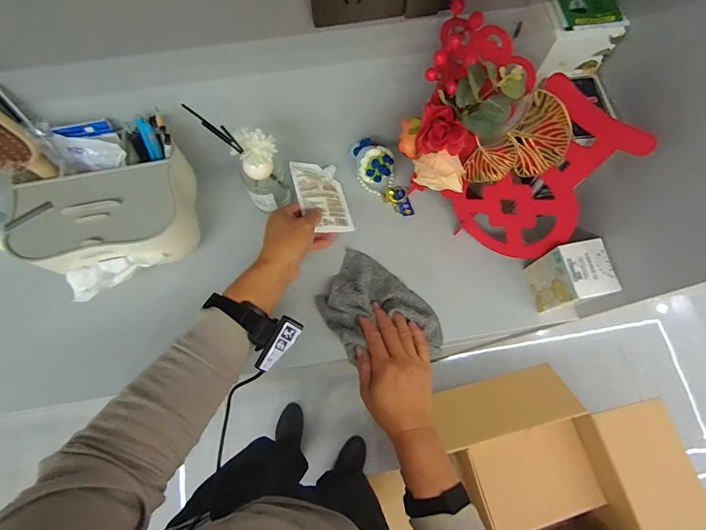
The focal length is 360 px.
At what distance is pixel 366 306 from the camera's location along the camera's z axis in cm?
49.9

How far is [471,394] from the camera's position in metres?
1.266

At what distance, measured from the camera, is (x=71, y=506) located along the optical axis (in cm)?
27.5

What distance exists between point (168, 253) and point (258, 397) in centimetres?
107.9

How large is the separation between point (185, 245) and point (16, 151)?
20.6 cm

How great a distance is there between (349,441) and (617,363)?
3.647ft

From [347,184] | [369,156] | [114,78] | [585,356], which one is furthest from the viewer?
[585,356]

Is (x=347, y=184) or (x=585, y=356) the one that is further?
(x=585, y=356)

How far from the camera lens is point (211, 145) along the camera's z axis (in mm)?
555

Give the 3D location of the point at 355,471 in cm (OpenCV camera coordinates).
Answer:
(1.0, 73.2, 128.5)

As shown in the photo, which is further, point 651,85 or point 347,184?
point 347,184

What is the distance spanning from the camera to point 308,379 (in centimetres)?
145.1

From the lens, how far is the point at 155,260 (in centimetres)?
46.2

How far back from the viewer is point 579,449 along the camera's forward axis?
112.8 cm

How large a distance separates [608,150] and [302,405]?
1.290m

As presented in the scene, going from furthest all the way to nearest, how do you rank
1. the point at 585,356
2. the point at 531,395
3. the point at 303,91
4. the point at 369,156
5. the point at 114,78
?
the point at 585,356, the point at 531,395, the point at 369,156, the point at 303,91, the point at 114,78

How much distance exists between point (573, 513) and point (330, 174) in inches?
49.93

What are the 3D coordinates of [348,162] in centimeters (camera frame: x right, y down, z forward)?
(-0.8, -17.0, 60.0)

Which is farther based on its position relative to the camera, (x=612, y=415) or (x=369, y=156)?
(x=612, y=415)

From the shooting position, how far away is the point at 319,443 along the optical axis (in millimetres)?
1353

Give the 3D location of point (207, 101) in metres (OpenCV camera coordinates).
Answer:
(-0.188, -0.212, 0.470)

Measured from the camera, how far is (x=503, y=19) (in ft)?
1.414

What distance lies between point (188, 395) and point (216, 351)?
4.9cm
